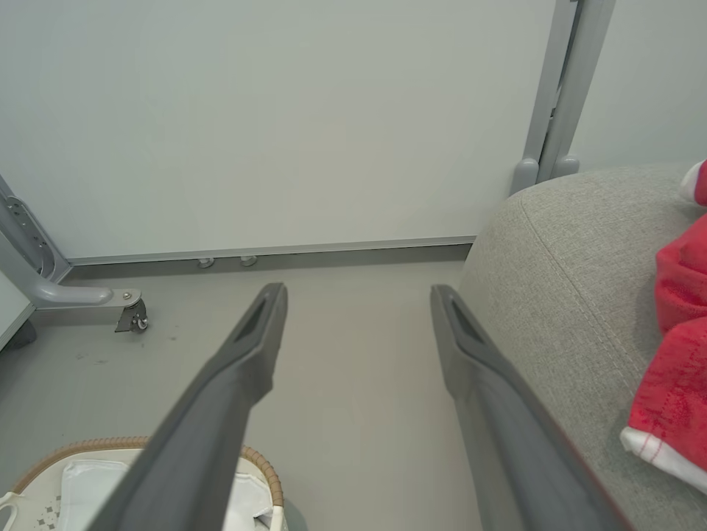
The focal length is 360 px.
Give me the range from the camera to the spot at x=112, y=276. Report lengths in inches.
About 32.8 inches from the camera.
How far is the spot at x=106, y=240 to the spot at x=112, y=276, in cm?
That's roughly 13.8 centimetres.
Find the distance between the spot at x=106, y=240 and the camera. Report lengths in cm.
Approximately 73.2 centimetres.
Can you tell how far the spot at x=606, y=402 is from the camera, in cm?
21.3 centimetres from the camera.
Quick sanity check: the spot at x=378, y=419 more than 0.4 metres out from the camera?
Yes
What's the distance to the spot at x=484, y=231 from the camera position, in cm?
The spot at x=484, y=231 sits about 40.4 centimetres away.
